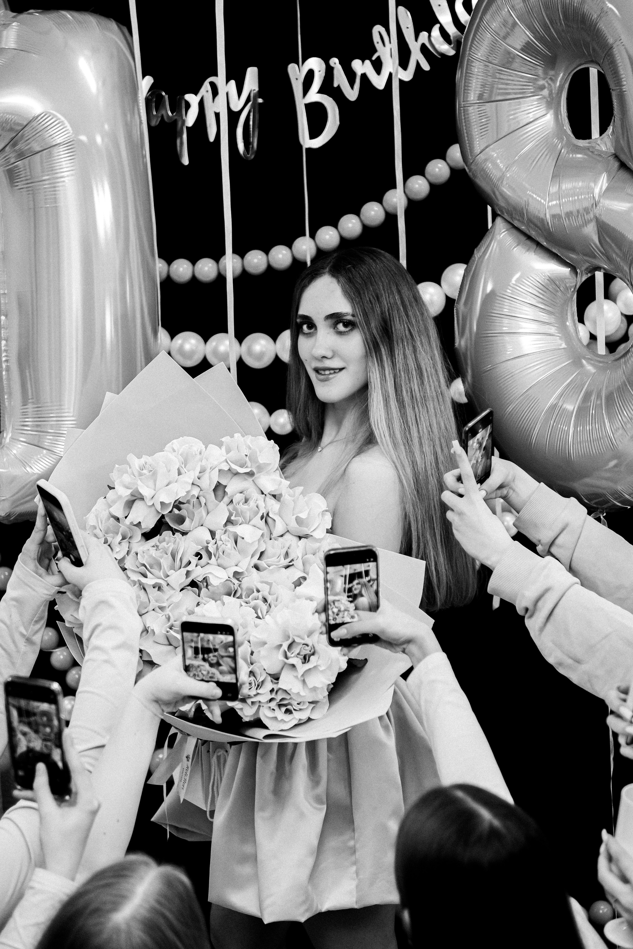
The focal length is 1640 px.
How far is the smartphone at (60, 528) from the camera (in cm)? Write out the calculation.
Edge pixels: (47, 481), (79, 567)
Physical span across the line of sight ≈ 13.0 cm
Span in pixels = √((79 - 47)² + (567 - 481)²) = 92 px
Distance = focal length · physical span / span in pixels = 1640 · 13.0 / 92 = 231.7 cm
